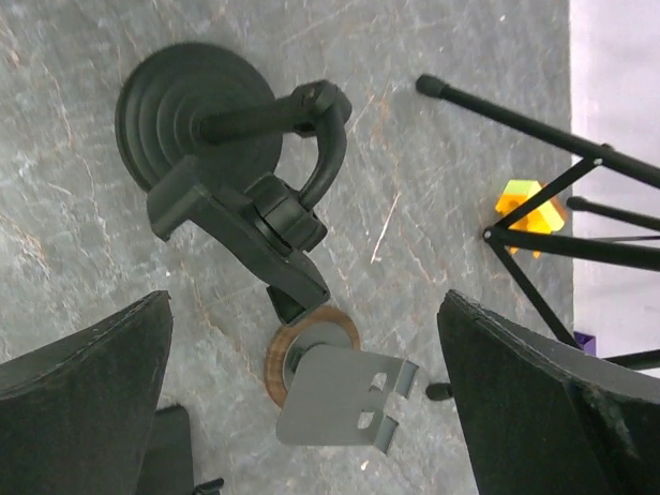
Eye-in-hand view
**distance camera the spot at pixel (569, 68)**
55.1 centimetres

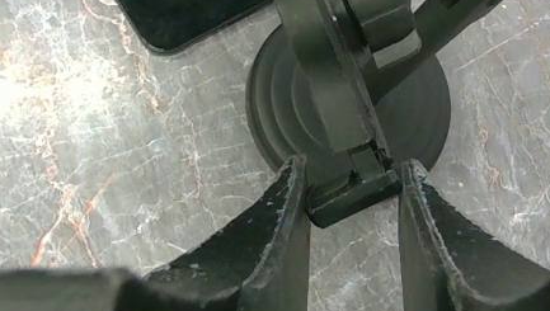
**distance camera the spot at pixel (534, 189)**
31.0 centimetres

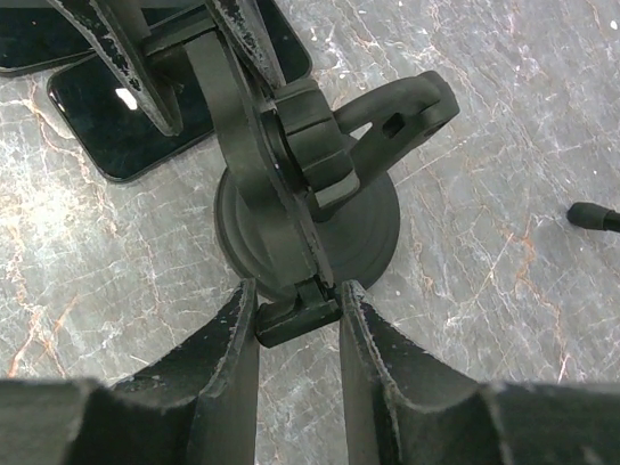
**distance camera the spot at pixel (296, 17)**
32.9 centimetres

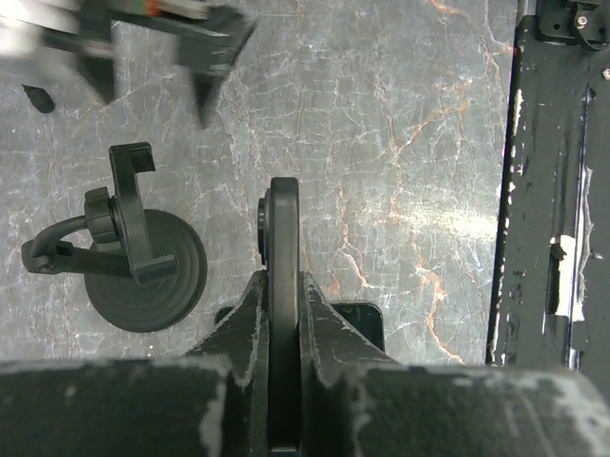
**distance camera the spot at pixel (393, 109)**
39.3 centimetres

